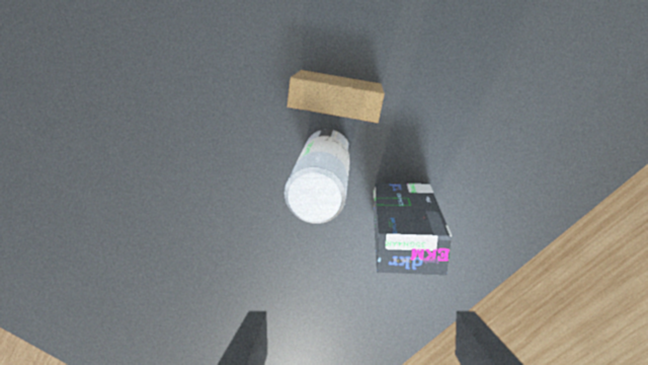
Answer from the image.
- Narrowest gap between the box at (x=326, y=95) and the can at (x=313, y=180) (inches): 1.2
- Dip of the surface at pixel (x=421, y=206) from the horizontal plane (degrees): 90
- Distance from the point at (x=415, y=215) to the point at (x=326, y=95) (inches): 5.8
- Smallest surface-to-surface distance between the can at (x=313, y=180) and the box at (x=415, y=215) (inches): 1.7
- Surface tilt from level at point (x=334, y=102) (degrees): 0
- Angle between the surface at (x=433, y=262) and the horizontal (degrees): 0
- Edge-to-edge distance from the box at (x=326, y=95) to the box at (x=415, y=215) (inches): 3.5
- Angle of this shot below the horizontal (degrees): 67
